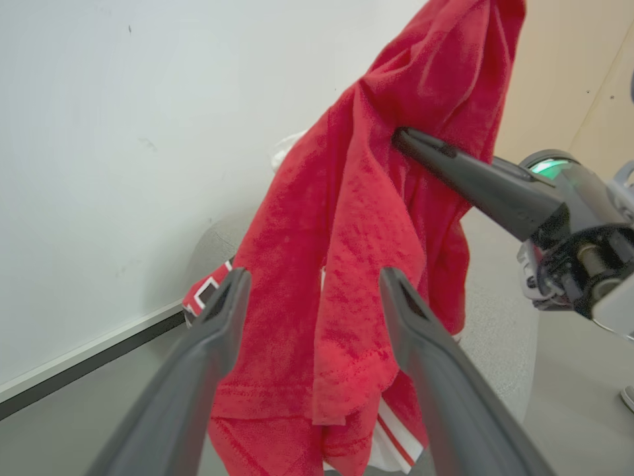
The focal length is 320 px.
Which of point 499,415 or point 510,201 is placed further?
point 510,201

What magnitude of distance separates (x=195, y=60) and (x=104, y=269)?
40.3 cm

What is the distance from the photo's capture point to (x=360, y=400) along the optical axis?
14.8 centimetres

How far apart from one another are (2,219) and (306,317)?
48.8cm

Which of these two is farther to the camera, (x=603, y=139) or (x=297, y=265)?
(x=603, y=139)

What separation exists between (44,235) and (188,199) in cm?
25.6

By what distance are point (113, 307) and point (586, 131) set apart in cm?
149.6

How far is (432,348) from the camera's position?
3.05 inches

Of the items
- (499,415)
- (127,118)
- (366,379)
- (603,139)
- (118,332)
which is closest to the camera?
(499,415)

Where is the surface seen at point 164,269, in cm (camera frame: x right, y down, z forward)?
(-32.3, 6.7, 67.1)

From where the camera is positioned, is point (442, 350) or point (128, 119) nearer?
point (442, 350)

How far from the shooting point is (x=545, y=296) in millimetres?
169

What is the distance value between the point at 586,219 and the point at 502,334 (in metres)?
0.362

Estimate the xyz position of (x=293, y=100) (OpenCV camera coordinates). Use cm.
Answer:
(-5.7, -33.7, 80.1)

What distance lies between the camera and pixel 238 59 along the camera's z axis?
24.75 inches

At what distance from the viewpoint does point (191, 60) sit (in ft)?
1.816

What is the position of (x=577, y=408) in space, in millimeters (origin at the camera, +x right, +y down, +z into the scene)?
(560, 365, 670)

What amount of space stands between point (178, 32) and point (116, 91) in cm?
14.2

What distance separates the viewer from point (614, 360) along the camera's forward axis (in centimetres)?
81.5

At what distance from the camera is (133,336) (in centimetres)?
66.5

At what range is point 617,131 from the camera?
105.0cm

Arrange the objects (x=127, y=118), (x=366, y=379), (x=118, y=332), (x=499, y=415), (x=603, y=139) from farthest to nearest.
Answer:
(x=603, y=139) → (x=118, y=332) → (x=127, y=118) → (x=366, y=379) → (x=499, y=415)

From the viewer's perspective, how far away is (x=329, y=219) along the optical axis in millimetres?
170
